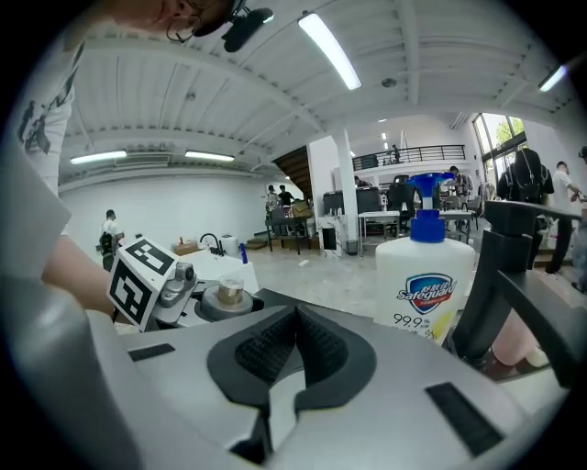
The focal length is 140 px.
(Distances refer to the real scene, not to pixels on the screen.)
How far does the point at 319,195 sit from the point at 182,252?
415.7 cm

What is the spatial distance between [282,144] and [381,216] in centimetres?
338.3

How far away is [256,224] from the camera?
601.1cm

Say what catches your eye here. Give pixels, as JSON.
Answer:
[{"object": "grey bottle", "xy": [224, 297]}]

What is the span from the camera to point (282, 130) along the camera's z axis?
306.4 cm

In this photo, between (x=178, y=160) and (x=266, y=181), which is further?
(x=266, y=181)

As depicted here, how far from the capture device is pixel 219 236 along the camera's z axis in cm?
486.7

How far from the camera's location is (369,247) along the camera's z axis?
126.71 inches

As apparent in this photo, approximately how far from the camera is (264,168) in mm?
5474

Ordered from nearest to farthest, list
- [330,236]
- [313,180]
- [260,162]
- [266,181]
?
[330,236] → [313,180] → [260,162] → [266,181]

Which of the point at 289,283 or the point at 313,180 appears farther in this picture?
the point at 313,180

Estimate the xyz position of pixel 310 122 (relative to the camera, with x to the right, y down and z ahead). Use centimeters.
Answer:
(33.7, -250.6, 254.8)

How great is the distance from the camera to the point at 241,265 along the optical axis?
1.29 meters

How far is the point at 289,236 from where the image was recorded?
161.22 inches

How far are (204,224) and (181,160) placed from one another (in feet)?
7.52

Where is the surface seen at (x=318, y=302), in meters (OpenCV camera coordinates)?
(0.301, 0.848, 1.663)

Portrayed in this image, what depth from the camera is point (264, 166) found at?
537.4 cm

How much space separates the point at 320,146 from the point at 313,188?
147.1 centimetres
